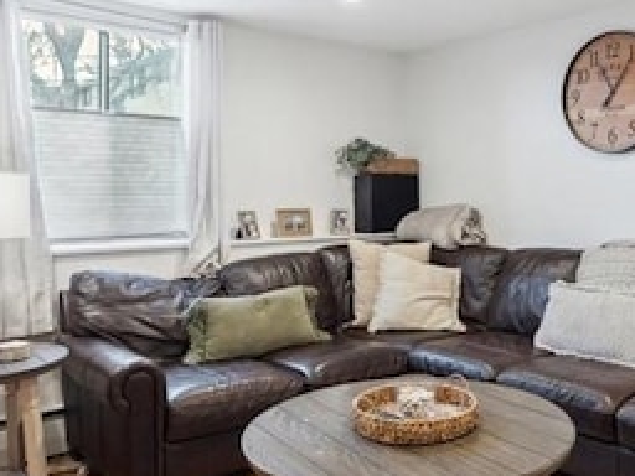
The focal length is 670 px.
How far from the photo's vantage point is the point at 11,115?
3520 mm

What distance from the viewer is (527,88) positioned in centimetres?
394

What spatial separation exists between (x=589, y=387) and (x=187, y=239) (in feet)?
7.93

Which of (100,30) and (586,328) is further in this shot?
(100,30)

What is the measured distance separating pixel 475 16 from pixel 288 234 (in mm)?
1801

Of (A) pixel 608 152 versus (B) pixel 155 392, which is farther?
(A) pixel 608 152

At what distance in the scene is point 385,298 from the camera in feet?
12.6

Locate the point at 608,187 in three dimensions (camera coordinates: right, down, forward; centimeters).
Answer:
(165, -28, 349)

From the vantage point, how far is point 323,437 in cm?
210

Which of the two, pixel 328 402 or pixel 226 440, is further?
pixel 226 440

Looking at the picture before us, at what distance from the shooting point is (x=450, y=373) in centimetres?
319

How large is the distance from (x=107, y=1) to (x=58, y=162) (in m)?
0.89

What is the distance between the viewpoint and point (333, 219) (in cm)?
465

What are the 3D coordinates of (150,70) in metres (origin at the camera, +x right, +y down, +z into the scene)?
(-0.91, -0.98, 4.09)

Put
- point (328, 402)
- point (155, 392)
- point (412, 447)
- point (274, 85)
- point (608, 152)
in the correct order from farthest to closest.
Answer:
point (274, 85), point (608, 152), point (155, 392), point (328, 402), point (412, 447)

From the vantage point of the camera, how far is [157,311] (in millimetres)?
3465

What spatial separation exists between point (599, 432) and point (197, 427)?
5.32 feet

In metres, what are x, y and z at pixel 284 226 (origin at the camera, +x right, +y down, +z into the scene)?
(-0.17, -0.08, 4.42)

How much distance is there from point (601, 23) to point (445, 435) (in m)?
2.62

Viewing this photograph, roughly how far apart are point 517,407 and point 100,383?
1673 mm

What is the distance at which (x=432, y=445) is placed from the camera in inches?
77.5

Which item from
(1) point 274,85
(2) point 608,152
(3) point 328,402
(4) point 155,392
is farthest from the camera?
(1) point 274,85
